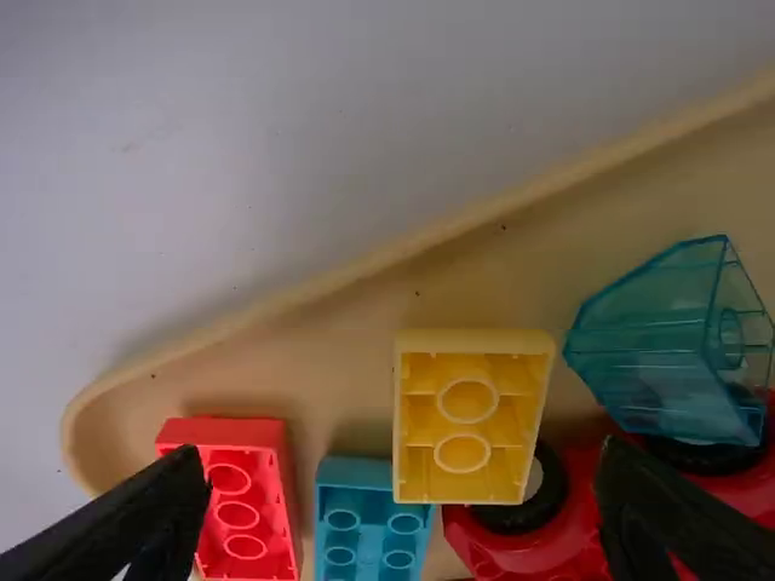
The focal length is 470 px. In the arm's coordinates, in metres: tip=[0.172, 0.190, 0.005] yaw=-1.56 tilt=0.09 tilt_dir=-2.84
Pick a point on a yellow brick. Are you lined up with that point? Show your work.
Yellow brick: at (472, 418)
Spot straight below the gripper: (398, 422)
Offset right in the picture ≈ 0.017 m
Offset up in the picture ≈ 0.000 m
Picture right, in the arm's axes = (cos(yaw), sin(yaw)) = (cos(-1.56), sin(-1.56)) = (0.011, -1.000)
Picture up, in the arm's axes = (-sin(yaw), cos(yaw)) = (1.000, 0.011)
Move = offset right × picture right + offset up × picture up = 0.017 × (0.011, -1.000) + 0.000 × (1.000, 0.011) = (0.000, -0.017) m
New position = tip + move = (0.172, 0.190) + (0.000, -0.017) = (0.172, 0.173) m
Length of the move = √(0.000² + (-0.017)²) = 0.017 m
Lined up (within 0.02 m)? 0.017 < 0.02, so yes
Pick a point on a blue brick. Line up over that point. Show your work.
Blue brick: at (369, 522)
Spot straight below the gripper: (398, 422)
Offset right in the picture ≈ -0.007 m
Offset up in the picture ≈ -0.041 m
Picture right, in the arm's axes = (cos(yaw), sin(yaw)) = (cos(-1.56), sin(-1.56)) = (0.011, -1.000)
Picture up, in the arm's axes = (-sin(yaw), cos(yaw)) = (1.000, 0.011)
Move = offset right × picture right + offset up × picture up = -0.007 × (0.011, -1.000) + (-0.041) × (1.000, 0.011) = (-0.041, 0.007) m
New position = tip + move = (0.172, 0.190) + (-0.041, 0.007) = (0.131, 0.197) m
Length of the move = √((-0.041)² + 0.007²) = 0.042 m
Already lined up (within 0.02 m)? 0.042 ≥ 0.02, so no
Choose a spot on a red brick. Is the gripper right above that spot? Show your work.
Red brick: at (244, 496)
Spot straight below the gripper: (398, 422)
Offset right in the picture ≈ -0.044 m
Offset up in the picture ≈ -0.042 m
Picture right, in the arm's axes = (cos(yaw), sin(yaw)) = (cos(-1.56), sin(-1.56)) = (0.011, -1.000)
Picture up, in the arm's axes = (-sin(yaw), cos(yaw)) = (1.000, 0.011)
Move = offset right × picture right + offset up × picture up = -0.044 × (0.011, -1.000) + (-0.042) × (1.000, 0.011) = (-0.042, 0.044) m
New position = tip + move = (0.172, 0.190) + (-0.042, 0.044) = (0.130, 0.234) m
Length of the move = √((-0.042)² + 0.044²) = 0.061 m
Lined up (within 0.02 m)? 0.061 ≥ 0.02, so no
